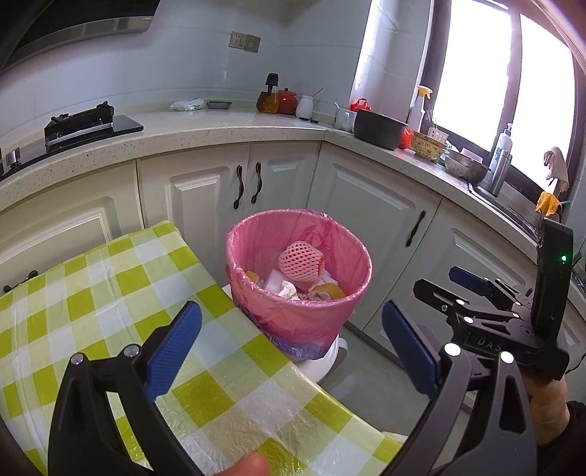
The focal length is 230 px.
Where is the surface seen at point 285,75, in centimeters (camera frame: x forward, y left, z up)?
(95.6, 3.1, 87.2)

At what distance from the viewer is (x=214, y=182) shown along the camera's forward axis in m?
0.528

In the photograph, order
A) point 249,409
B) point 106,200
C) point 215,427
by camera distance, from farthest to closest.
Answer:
point 106,200 > point 249,409 > point 215,427

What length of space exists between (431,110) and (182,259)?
50.76 inches

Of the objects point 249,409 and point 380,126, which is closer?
point 249,409

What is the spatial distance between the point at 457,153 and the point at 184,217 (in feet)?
3.325

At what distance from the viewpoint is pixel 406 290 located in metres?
0.700

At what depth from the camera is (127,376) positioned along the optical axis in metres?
0.053

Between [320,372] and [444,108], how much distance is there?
139.0 cm

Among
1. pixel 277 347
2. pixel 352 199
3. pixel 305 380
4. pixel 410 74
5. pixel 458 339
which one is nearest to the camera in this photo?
pixel 458 339

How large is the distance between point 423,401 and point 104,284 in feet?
3.973

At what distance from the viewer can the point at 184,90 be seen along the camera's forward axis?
2.460 ft

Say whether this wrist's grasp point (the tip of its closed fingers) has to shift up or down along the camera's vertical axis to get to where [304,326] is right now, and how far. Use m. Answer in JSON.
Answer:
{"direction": "down", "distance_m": 0.077}

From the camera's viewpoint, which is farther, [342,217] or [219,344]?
[342,217]

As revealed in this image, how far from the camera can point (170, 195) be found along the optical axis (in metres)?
0.451

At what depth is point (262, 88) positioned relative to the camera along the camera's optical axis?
101.9cm

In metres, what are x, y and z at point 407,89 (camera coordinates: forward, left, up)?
(0.875, -0.611, 0.801)

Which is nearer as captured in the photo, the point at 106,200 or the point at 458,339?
the point at 458,339

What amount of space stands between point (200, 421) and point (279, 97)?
112.6 cm

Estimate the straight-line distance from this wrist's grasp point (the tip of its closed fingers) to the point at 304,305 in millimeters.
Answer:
138

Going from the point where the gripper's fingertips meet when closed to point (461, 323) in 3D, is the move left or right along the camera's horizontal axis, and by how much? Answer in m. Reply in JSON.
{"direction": "right", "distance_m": 0.111}

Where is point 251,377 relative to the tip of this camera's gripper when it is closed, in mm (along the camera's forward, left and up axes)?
(111, 50, -135)

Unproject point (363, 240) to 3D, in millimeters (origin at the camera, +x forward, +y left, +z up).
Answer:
(759, -250, 4)

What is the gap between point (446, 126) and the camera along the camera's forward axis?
36.81 inches

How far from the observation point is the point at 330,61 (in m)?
0.774

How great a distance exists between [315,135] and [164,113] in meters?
0.545

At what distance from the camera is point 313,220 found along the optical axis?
1.474 ft
